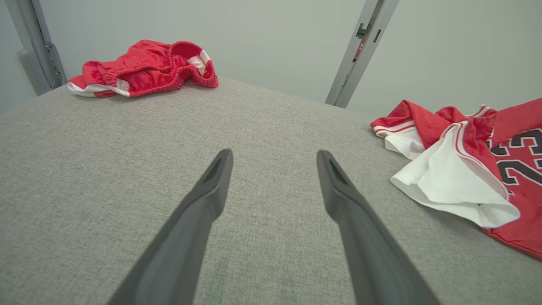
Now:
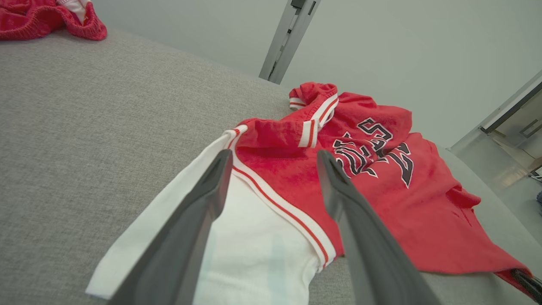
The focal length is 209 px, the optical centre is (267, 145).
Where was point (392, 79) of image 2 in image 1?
[470, 96]
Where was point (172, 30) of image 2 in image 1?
[250, 70]
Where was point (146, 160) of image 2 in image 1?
[271, 179]
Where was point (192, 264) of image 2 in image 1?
on the gripper
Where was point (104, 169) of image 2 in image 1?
[246, 185]
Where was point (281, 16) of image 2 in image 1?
[347, 47]
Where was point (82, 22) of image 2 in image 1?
[202, 75]
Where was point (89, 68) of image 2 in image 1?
[215, 110]
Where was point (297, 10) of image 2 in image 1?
[362, 40]
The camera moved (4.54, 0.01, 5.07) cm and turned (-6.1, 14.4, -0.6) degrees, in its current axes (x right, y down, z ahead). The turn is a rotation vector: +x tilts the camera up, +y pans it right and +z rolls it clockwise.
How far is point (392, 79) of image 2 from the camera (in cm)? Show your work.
Same point in image 1: (470, 96)
Lens distortion: too large to triangulate
Depth by eye ≈ 73.3 cm
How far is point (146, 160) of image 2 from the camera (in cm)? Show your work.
Same point in image 1: (271, 179)
Lens distortion: small
Without the rotation = (271, 179) rotated by (6.1, -14.4, 0.6) degrees = (218, 157)
Disparity in x = 218 − 146 = 72 px
Pixels from centre = 218 − 267 = -49 px
Depth = (focal length × move right − pixels from centre × move ahead) ÷ disparity = (209 × 4.54 − (-49) × 5.07) ÷ 72 = (948.86 − (-248.43)) ÷ 72 = 1197.29 ÷ 72 = 16.6 cm
